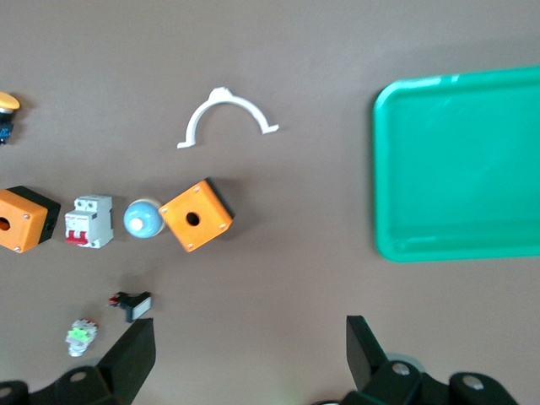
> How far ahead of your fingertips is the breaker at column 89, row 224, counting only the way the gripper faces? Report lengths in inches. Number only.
12.6
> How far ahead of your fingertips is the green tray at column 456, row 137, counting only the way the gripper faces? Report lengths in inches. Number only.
12.5
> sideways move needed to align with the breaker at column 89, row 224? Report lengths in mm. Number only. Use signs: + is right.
-256
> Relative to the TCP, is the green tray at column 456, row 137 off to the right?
yes
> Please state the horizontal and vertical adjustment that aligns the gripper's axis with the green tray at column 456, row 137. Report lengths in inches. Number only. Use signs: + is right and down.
11.0, -4.7
